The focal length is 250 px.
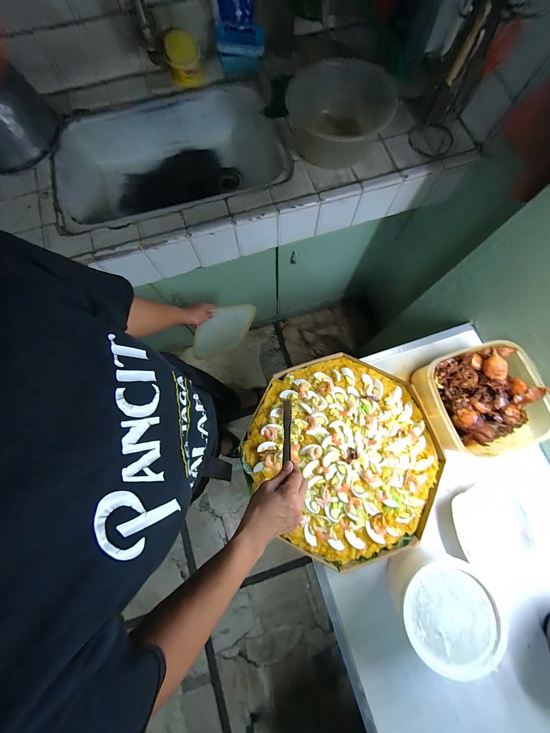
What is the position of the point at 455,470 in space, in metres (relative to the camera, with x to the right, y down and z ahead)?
(0.397, 0.229, 0.546)

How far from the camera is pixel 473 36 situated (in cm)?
45.6

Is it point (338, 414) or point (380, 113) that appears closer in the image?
point (338, 414)

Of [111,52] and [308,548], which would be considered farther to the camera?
[111,52]

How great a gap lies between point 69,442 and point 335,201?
2.307 feet

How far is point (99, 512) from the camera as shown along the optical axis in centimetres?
19.6

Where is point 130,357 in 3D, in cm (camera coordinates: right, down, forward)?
(-14.2, -0.9, 24.3)

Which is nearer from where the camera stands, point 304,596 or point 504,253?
point 504,253

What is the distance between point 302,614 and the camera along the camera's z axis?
3.548 feet

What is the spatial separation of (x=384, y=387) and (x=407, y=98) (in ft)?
2.446

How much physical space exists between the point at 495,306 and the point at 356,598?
70.5 centimetres

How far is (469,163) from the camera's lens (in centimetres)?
62.7

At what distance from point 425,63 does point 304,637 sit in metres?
1.967

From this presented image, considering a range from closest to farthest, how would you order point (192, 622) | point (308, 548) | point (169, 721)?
point (192, 622) < point (308, 548) < point (169, 721)

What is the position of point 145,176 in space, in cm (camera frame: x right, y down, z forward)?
(-43.2, -63.2, 82.6)

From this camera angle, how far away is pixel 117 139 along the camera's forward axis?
2.529 ft

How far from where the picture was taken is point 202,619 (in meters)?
0.295

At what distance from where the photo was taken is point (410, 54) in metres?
0.567

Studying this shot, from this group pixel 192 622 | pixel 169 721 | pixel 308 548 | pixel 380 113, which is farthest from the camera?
pixel 169 721

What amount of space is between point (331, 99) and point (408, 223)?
1.315 feet

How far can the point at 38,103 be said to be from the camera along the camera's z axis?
0.650 metres

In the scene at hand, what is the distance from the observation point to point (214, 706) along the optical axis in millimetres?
1003

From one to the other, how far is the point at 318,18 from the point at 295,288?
2.479 feet
